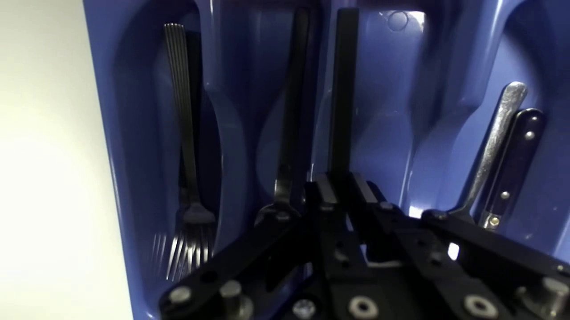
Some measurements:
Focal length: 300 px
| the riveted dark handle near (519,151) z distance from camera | 19.8 cm. |
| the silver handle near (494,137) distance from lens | 20.3 cm. |
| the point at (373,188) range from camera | 14.9 cm. |
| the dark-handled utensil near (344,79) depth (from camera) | 15.5 cm. |
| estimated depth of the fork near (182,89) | 21.1 cm. |
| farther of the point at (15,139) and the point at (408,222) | The point at (15,139). |
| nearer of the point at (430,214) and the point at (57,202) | The point at (430,214). |
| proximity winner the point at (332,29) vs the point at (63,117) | The point at (332,29). |
